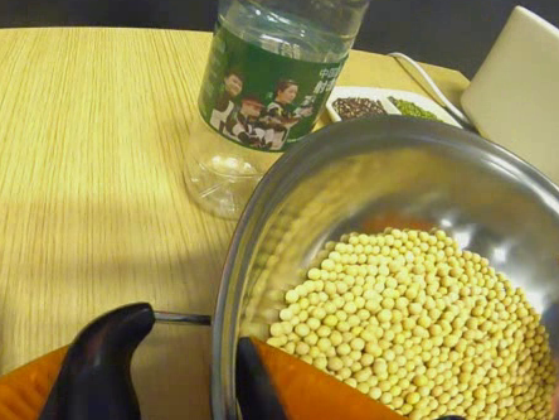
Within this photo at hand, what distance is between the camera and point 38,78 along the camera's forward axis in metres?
0.27

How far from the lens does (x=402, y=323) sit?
0.667 ft

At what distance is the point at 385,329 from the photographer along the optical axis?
0.655 feet

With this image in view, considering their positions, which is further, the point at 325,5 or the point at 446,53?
the point at 446,53

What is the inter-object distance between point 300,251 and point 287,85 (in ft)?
0.30

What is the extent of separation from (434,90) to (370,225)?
28.8cm

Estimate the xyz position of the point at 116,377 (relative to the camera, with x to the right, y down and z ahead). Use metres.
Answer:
(-0.044, 0.058, 0.103)

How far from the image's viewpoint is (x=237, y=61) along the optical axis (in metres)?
0.16

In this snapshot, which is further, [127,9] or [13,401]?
[127,9]

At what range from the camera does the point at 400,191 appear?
22.7 cm

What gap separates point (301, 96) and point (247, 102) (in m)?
0.02

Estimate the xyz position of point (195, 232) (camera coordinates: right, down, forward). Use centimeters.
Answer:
(-4.7, 1.5, 22.6)

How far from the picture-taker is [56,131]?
0.24m

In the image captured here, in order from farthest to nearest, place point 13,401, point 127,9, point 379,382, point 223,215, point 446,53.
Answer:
1. point 446,53
2. point 127,9
3. point 223,215
4. point 379,382
5. point 13,401

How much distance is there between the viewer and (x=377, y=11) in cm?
39.9

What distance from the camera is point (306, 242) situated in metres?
0.21

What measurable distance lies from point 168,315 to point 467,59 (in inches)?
20.93

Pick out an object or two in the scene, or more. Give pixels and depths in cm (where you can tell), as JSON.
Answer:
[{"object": "water bottle", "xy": [288, 46]}, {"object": "steel pot", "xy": [426, 223], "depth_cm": 25.0}, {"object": "wooden table", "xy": [59, 148], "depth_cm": 22.9}]
